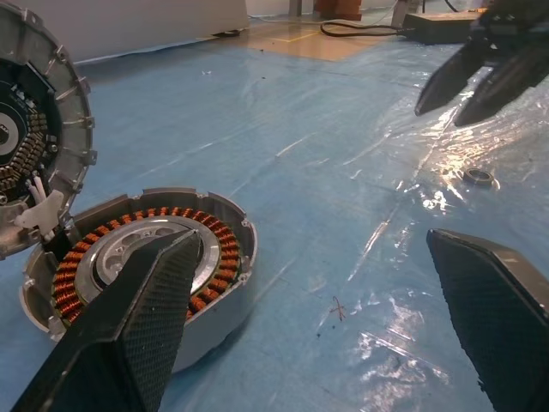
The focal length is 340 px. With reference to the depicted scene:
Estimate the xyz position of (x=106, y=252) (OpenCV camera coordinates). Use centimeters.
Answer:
(-7.3, 1.9, 14.6)

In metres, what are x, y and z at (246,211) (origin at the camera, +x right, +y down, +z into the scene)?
(-0.019, 0.002, 0.224)

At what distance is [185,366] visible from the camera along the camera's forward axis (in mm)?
127

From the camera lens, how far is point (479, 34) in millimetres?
244

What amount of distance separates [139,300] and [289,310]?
0.345 feet

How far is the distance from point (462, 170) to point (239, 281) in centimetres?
22.3

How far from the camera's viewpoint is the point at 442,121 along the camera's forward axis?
35.8 cm

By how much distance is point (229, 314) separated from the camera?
13.1 cm

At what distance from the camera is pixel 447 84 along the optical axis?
247 millimetres

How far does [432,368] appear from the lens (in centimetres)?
13.5

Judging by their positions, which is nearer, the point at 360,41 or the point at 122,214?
the point at 122,214

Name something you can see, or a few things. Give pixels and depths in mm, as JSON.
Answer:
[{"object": "housing", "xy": [137, 274], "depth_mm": 71}, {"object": "lid", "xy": [34, 155], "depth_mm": 140}]

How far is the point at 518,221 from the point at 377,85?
31.7 cm

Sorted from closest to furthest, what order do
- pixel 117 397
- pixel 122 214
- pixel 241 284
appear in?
pixel 117 397 < pixel 241 284 < pixel 122 214

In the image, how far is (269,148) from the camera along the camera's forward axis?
302 millimetres

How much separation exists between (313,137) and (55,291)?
0.25 metres

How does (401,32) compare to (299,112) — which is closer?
(299,112)

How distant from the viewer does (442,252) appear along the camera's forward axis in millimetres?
91
